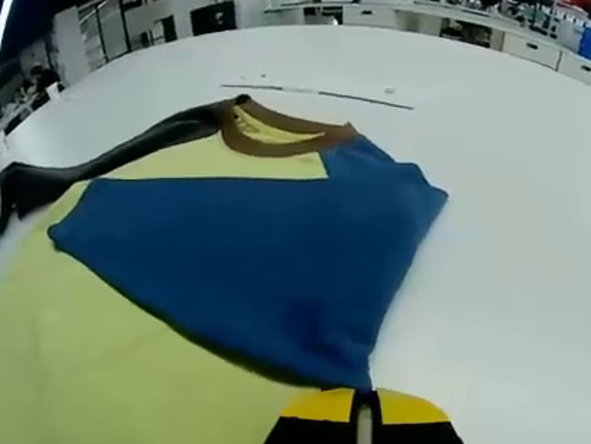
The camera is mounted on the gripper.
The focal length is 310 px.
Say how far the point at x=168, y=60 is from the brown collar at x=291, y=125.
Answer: roughly 736 mm
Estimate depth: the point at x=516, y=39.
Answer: roughly 1326 mm
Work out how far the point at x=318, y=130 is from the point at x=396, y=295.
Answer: roughly 177 mm
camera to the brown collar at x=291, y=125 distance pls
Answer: roughly 284 mm
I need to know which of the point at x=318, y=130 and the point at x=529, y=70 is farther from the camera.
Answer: the point at x=529, y=70
